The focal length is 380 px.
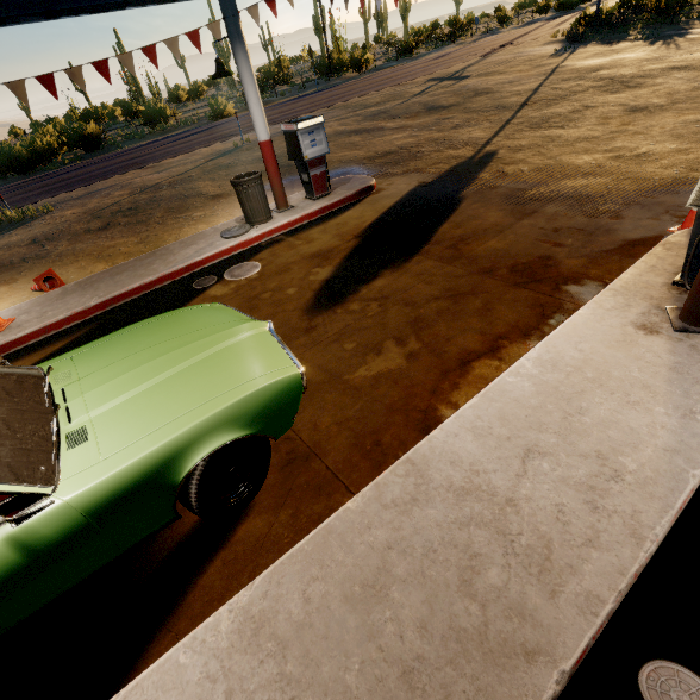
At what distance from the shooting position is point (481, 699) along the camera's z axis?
1796 millimetres

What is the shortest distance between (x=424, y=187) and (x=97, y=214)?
30.9 feet

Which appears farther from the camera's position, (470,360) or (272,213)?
(272,213)

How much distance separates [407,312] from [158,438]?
10.9 feet

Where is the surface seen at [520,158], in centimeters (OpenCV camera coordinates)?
(394, -440, 903)

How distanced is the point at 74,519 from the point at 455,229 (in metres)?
6.40

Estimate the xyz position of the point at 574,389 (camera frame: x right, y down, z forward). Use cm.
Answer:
(187, 34, 320)

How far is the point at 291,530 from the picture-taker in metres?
2.83

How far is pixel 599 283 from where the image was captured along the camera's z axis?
468 cm

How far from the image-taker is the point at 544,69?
16759 millimetres

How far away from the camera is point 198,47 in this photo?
8.24 metres

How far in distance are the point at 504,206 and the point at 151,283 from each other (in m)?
6.53

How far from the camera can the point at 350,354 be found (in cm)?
442

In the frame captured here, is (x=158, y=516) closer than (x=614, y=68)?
Yes

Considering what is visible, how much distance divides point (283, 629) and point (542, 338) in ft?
11.6

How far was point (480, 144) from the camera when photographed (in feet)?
34.6

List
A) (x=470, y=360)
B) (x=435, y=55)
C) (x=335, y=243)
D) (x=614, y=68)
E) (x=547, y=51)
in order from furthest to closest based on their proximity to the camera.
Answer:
(x=435, y=55), (x=547, y=51), (x=614, y=68), (x=335, y=243), (x=470, y=360)

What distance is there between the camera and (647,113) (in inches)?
395

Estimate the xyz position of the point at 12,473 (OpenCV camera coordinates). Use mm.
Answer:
(-1975, 722, 2169)

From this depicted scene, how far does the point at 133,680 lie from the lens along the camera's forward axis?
2.08 meters

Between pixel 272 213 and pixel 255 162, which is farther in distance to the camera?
pixel 255 162

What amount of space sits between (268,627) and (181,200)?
11.5 m

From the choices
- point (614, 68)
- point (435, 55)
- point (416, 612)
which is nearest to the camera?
point (416, 612)
